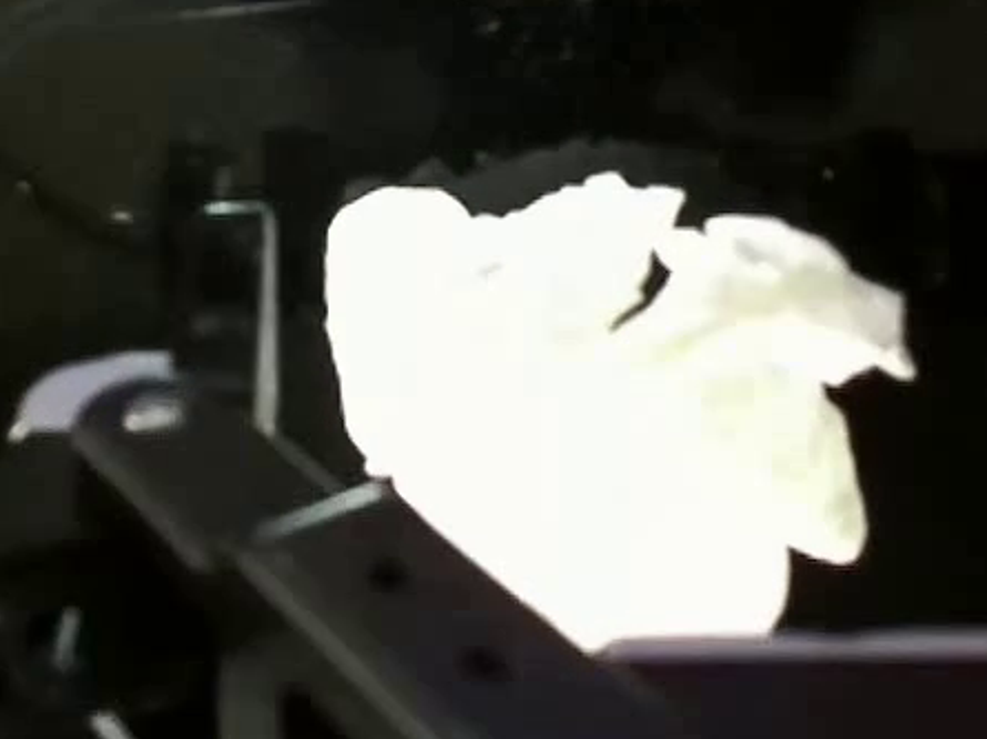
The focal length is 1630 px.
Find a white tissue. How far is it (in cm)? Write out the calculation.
Position in the image: (617, 456)
Endpoints: (346, 428), (826, 395)
Apparent size = √((826 − 346)² + (428 − 395)²) = 481 px
Actual size ≈ 5.7 cm
Distance = focal length × actual size / apparent size = 1630 × 5.7 / 481 = 19.3 cm
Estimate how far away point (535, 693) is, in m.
0.085
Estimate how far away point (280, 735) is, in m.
0.098
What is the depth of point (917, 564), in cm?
19.8
